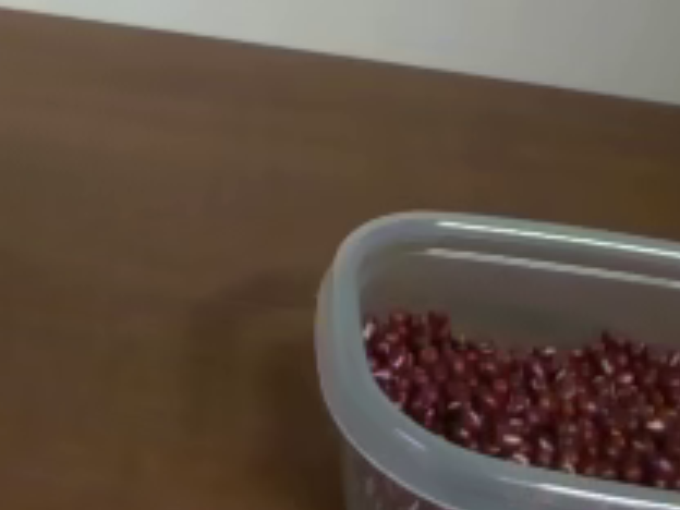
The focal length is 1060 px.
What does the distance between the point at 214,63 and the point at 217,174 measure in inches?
4.85

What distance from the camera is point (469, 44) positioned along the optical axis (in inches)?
24.45

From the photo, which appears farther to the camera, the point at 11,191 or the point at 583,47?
the point at 583,47

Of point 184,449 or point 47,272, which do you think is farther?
point 47,272

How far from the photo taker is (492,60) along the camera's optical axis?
2.057ft

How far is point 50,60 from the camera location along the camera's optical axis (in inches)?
21.58

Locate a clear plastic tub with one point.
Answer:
(632, 259)

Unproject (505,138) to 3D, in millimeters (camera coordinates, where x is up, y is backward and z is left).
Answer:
(62, -571, -84)

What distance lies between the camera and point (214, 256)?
0.432 m

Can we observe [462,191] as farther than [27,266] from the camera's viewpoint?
Yes

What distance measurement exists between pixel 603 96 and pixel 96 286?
0.358m

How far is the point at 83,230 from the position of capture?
1.407ft

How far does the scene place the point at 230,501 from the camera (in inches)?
12.92

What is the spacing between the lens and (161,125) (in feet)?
1.684

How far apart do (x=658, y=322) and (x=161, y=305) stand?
17.2cm

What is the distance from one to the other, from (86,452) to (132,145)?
0.198m

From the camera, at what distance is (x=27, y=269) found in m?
0.401

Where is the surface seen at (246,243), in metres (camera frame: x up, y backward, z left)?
(0.005, -0.444, 0.040)
